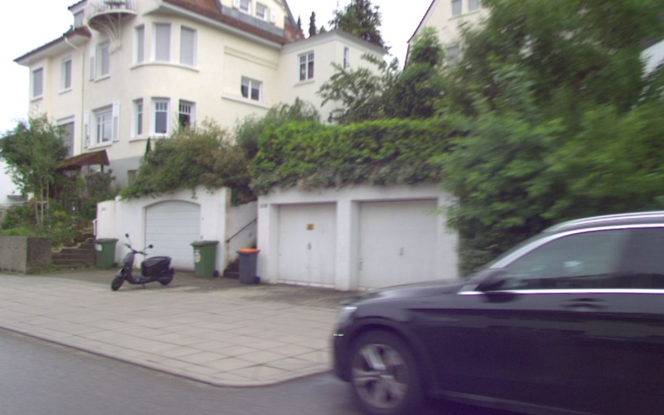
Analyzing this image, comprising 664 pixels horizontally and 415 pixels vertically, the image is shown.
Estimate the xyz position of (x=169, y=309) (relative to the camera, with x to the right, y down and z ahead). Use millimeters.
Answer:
(-2961, 1802, 10557)

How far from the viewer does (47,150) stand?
22.4 metres

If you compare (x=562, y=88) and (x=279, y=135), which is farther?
(x=279, y=135)

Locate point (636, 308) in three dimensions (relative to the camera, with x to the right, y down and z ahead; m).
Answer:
(1.79, 0.58, 3.43)

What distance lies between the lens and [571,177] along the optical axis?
787 cm

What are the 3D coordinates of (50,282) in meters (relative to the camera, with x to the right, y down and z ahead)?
(-7.70, 1.99, 15.92)

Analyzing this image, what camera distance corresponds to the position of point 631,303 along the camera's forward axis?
11.5 ft

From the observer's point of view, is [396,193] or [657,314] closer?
[657,314]

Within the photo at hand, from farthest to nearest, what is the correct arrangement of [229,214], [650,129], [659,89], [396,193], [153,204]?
[153,204], [229,214], [396,193], [659,89], [650,129]

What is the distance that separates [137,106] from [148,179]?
7.40 m

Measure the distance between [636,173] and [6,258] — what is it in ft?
67.2

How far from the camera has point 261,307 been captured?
10.9 m

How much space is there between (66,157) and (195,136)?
1015cm

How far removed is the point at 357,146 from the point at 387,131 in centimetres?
83

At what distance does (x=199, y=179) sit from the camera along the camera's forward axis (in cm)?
1803

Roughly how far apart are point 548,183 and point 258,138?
12.0 metres

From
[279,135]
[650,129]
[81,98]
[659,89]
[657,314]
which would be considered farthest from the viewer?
[81,98]

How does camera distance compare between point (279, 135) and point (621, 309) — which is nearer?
point (621, 309)

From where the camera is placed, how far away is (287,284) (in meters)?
15.0

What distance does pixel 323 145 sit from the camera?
1489 cm

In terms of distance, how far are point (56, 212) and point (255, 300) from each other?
47.2 ft

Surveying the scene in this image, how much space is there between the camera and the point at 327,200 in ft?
49.4

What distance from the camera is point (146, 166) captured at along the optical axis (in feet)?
67.8
